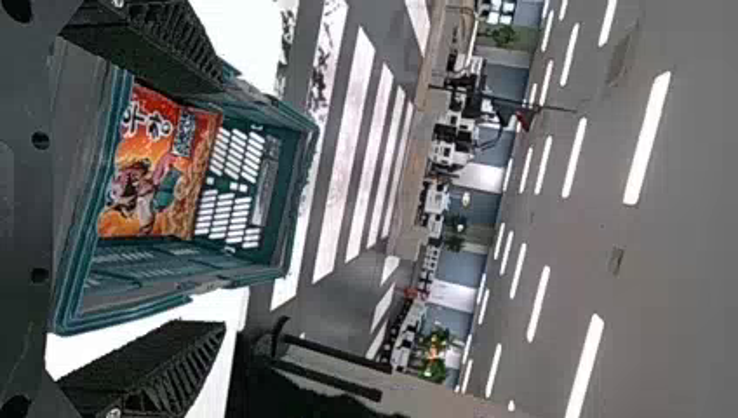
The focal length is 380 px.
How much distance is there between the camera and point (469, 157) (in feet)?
33.15

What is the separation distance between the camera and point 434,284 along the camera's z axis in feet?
48.90

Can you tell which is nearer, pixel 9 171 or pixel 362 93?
pixel 9 171

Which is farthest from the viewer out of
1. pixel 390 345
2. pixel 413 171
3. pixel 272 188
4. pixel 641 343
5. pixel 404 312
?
pixel 404 312

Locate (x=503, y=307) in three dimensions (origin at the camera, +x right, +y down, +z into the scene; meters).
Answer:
(3.293, 2.451, 9.206)

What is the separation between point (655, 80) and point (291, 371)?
4227mm

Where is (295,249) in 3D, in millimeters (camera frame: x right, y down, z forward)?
(-556, 320, 2834)

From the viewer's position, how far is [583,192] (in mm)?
5254

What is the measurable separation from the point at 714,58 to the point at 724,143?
0.84 m

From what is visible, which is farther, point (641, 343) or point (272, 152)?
point (641, 343)

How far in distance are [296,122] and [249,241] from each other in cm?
17.0

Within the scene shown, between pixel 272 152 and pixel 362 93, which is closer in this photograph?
pixel 272 152

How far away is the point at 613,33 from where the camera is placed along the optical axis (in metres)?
5.46

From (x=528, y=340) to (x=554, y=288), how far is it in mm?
1290

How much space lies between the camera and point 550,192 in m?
7.21

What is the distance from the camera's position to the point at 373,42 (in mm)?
3505

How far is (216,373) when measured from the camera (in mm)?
674

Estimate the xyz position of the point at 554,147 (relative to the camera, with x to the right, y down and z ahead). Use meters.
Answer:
(3.807, -1.238, 7.731)

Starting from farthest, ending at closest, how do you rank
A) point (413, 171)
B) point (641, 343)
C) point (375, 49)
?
point (413, 171) > point (375, 49) > point (641, 343)

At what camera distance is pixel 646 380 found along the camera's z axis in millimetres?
2772

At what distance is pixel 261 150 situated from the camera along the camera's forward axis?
500mm

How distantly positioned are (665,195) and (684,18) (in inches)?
69.69

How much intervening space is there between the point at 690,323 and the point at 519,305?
5.43 m
